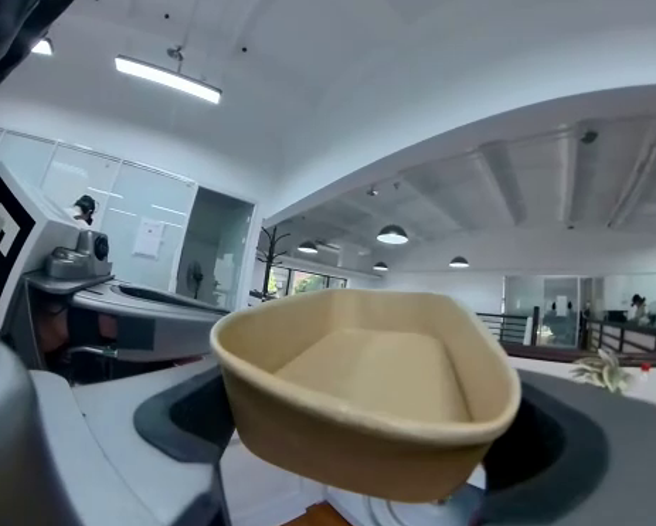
**Question:** Please determine how far apart the point at (207, 271) and the point at (182, 162) are. [metres] Answer in JSON.
**Answer:** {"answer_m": 2.71}

**Question:** The point at (473, 175) is how far from the camera (metres)? Answer in JSON.
**Answer:** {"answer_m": 3.13}

**Question:** If I'm looking through this camera, how far away is the point at (182, 162) (metres)? Answer in JSON.
**Answer:** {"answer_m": 2.66}

**Question:** i need the depth for the point at (207, 271)
[metres] Answer in JSON.
**Answer:** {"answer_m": 4.73}

**Question:** The point at (506, 135) is it farther from camera than the point at (328, 115)? Answer in JSON.
**Answer:** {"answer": false}

**Question:** Quick one: depth of the point at (231, 142) (metres)? Answer in JSON.
**Answer:** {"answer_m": 3.05}

**Question:** Guess how far the point at (458, 139) is from the lens. [metres] Answer in JSON.
**Answer:** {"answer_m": 1.04}

**Question:** need distance the point at (231, 142) to the point at (458, 139)
[metres] Answer in JSON.
**Answer:** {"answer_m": 3.28}

